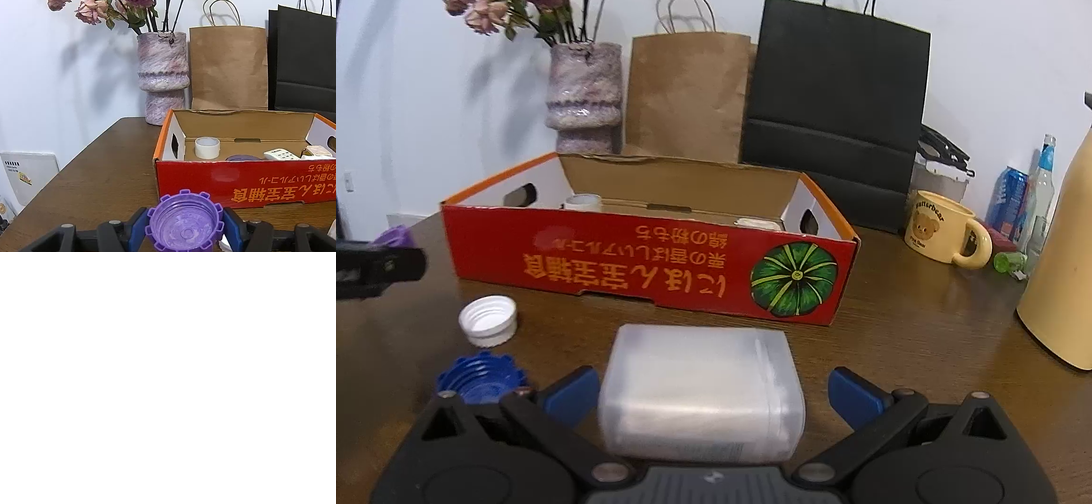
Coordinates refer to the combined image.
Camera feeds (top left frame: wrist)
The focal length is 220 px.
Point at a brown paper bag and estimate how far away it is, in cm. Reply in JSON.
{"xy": [229, 68], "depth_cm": 51.4}
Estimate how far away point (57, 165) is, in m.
0.792
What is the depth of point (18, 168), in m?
0.830
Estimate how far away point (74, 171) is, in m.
0.353
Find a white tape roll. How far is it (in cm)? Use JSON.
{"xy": [206, 147], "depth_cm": 37.2}
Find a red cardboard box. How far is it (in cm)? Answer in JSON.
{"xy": [266, 185], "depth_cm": 24.1}
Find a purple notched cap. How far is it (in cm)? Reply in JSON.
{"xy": [185, 226], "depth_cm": 13.9}
